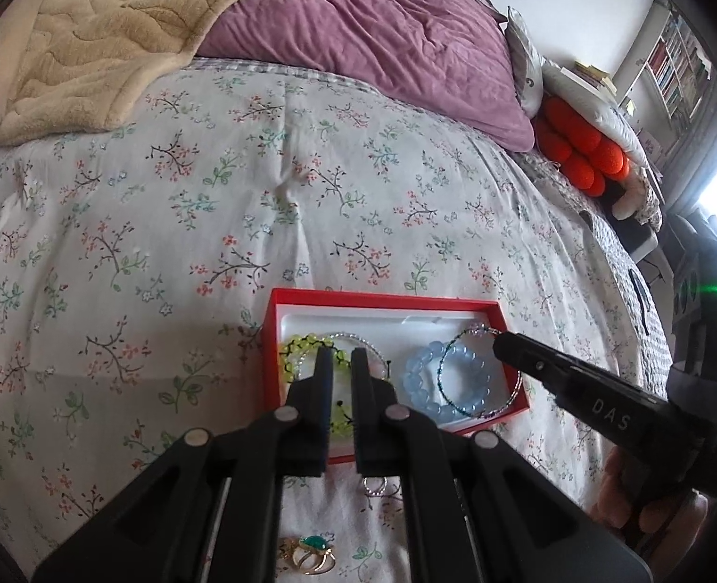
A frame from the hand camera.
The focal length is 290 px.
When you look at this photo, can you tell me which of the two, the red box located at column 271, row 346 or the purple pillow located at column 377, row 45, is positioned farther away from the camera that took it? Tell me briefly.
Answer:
Farther: the purple pillow
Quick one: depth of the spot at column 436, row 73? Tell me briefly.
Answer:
0.453 metres, roughly.
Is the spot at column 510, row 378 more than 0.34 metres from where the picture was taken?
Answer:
no
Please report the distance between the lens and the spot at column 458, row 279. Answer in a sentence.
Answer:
I'd say 0.289 metres.
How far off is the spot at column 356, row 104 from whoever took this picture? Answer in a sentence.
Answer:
I'd estimate 0.328 metres.
